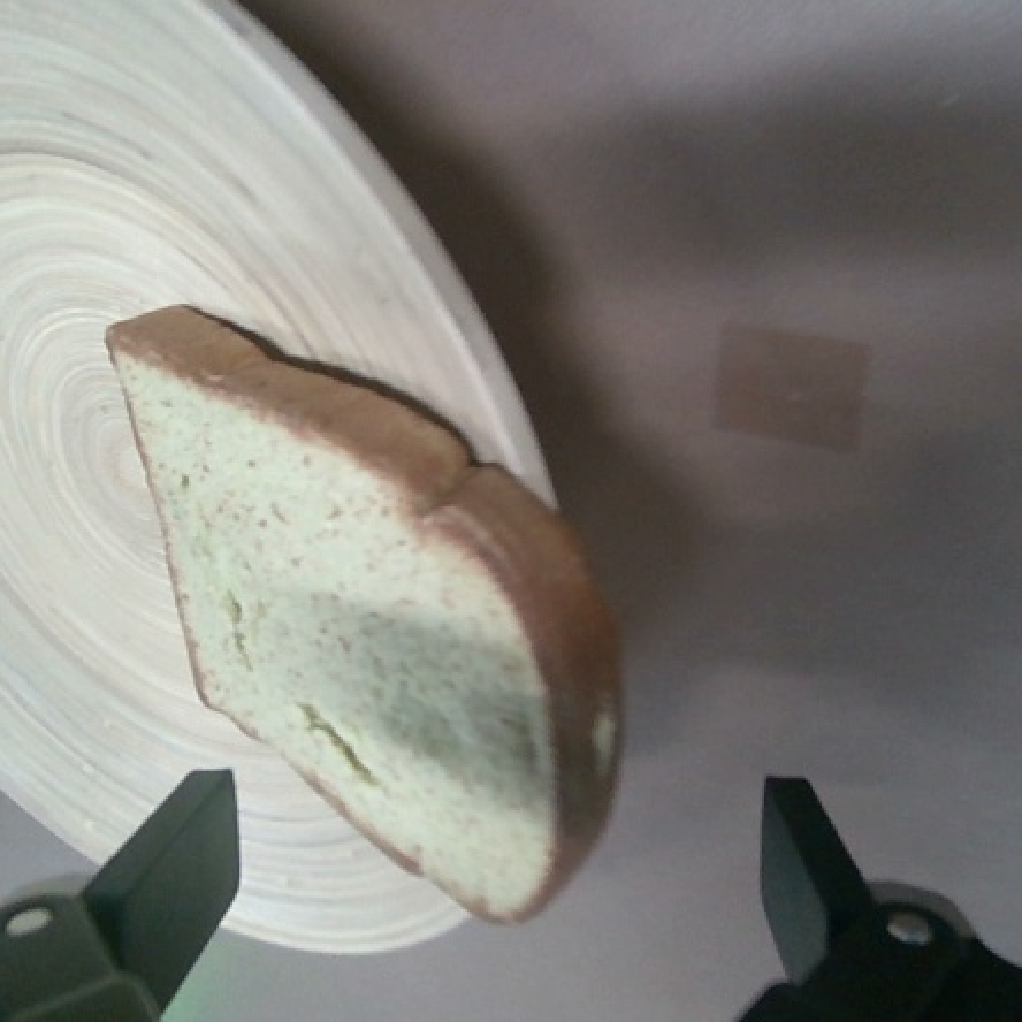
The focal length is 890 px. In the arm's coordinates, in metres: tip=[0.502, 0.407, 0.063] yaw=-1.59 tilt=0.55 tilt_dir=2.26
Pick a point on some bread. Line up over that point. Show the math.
Bread: pixel (394, 618)
Where the gripper would land: (514, 789)
Gap right in the picture ≈ -0.029 m
Gap up in the picture ≈ 0.027 m
Picture right, in the arm's axes = (cos(yaw), sin(yaw)) = (cos(-1.59), sin(-1.59)) = (-0.019, -1.000)
Picture up, in the arm's axes = (-sin(yaw), cos(yaw)) = (1.000, -0.019)
Move = gap right · picture right + gap up · picture up = -0.029 · (-0.019, -1.000) + 0.027 · (1.000, -0.019) = (0.028, 0.028) m
Goal = tip + move = (0.502, 0.407) + (0.028, 0.028) = (0.530, 0.435) m
Distance to move = √(0.028² + 0.028²) = 0.040 m
Lined up before the move (within 0.02 m)? 0.040 ≥ 0.02, so no
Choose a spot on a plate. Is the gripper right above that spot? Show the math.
Plate: pixel (72, 146)
Where the gripper would land: (514, 789)
Gap right in the picture ≈ -0.133 m
Gap up in the picture ≈ 0.104 m
Picture right, in the arm's axes = (cos(yaw), sin(yaw)) = (cos(-1.59), sin(-1.59)) = (-0.019, -1.000)
Picture up, in the arm's axes = (-sin(yaw), cos(yaw)) = (1.000, -0.019)
Move = gap right · picture right + gap up · picture up = -0.133 · (-0.019, -1.000) + 0.104 · (1.000, -0.019) = (0.107, 0.131) m
Goal = tip + move = (0.502, 0.407) + (0.107, 0.131) = (0.609, 0.538) m
Distance to move = √(0.107² + 0.131²) = 0.169 m
Lined up (within 0.02 m)? 0.169 ≥ 0.02, so no
